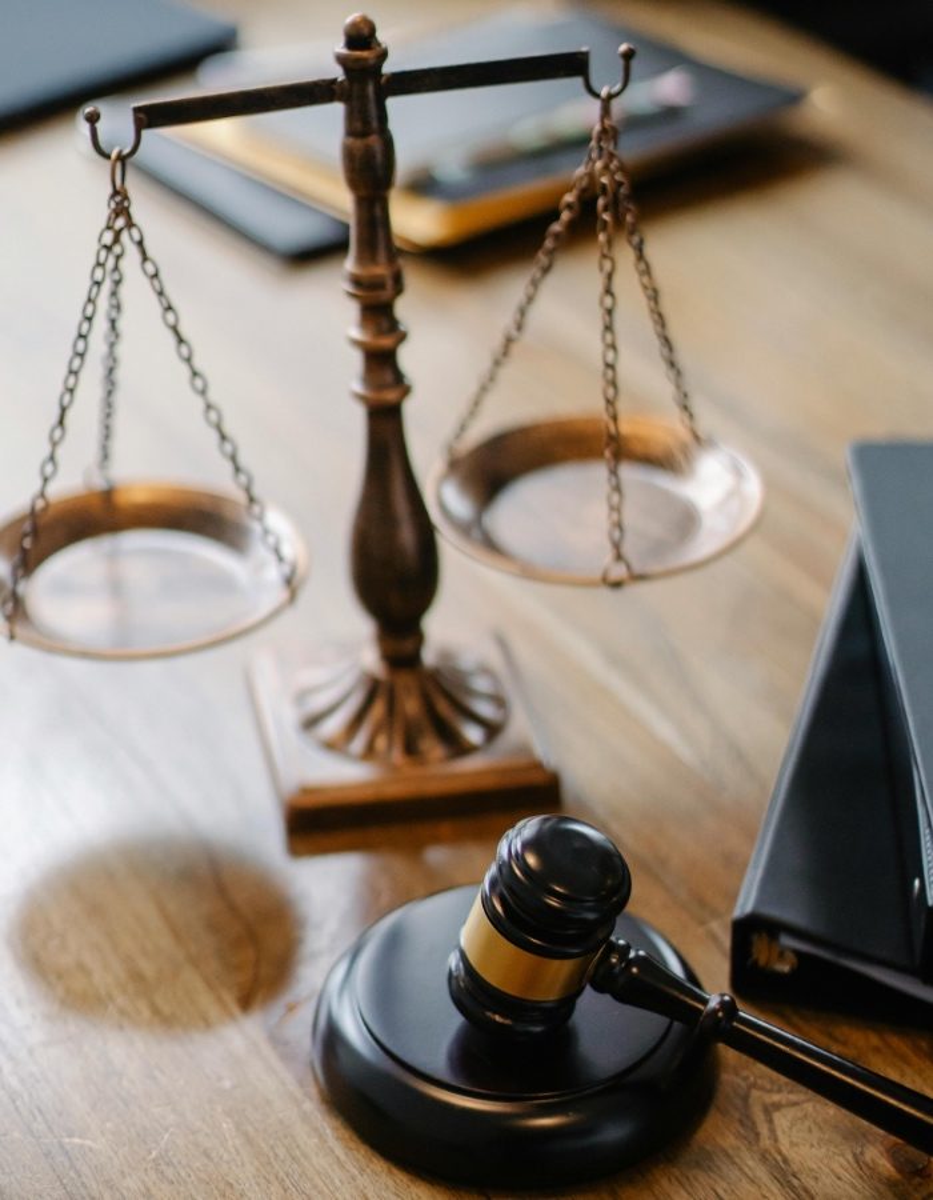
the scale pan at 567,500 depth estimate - 82.7 cm.
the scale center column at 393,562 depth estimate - 78.4 cm.
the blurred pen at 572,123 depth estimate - 115.3 cm.
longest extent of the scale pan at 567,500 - 10.3 cm.
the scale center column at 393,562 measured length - 24.0 cm.
